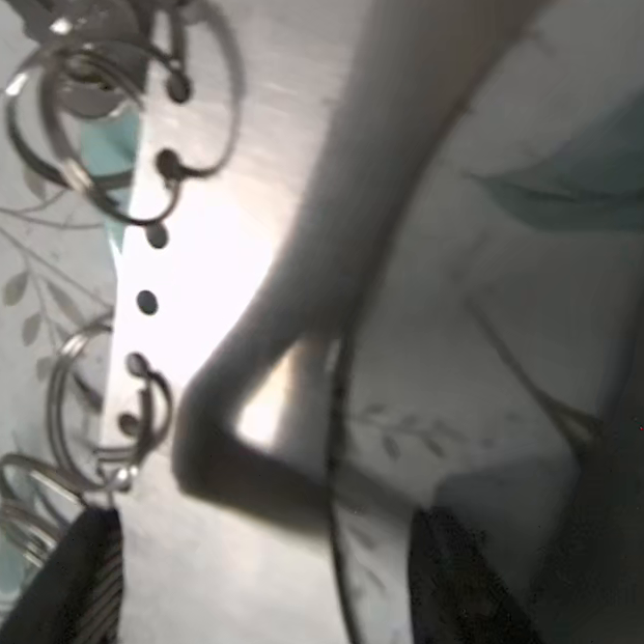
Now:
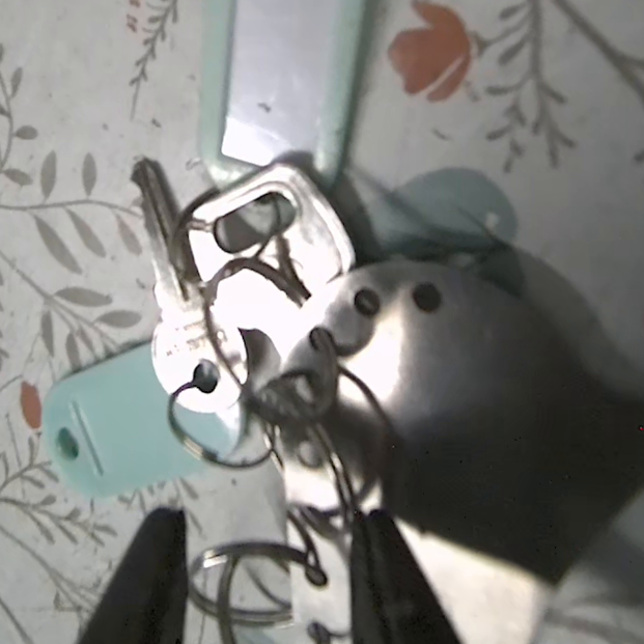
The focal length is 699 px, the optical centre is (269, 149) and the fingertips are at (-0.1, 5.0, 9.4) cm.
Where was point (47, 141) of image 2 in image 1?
[128, 133]
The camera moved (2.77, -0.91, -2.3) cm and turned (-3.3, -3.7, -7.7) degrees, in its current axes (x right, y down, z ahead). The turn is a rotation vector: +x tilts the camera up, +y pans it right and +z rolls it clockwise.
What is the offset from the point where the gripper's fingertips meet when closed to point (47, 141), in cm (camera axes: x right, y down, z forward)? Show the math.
Same point in image 1: (128, 133)
Lens distortion: small
With the camera's turn undone = (128, 133) rotated by (3.3, 3.7, 7.7) degrees = (180, 77)
Shift in x = 180 − 47 = 133 px
Pixels from centre = 180 − 269 = -89 px
Depth = (focal length × move right − pixels from centre × move ahead) / shift = (699 × 2.77 − (-89) × (-2.3)) / 133 = (1936.23 − 204.7) / 133 = 1731.53 / 133 = 13.0 cm
Right of the camera = (x − centre x) × depth / focal length = (47 − 269) × 13.0 / 699 = -4.1 cm
Down from the camera = (y − centre y) × depth / focal length = (141 − 149) × 13.0 / 699 = -0.1 cm
From the fingertips = (right, down, depth) − fingertips = (-4.1, -0.1, 13.0) − (-0.1, 5.0, 9.4) = (-4.0, -5.1, 3.6) cm
Between the fingers? no
